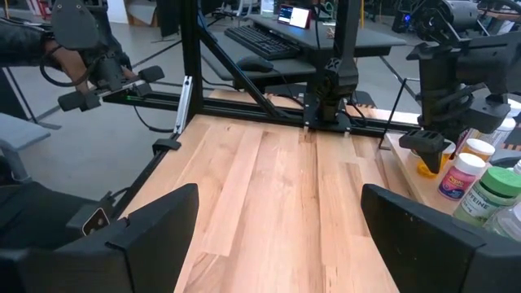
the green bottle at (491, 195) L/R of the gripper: Right.
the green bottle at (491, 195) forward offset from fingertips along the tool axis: 23 centimeters.
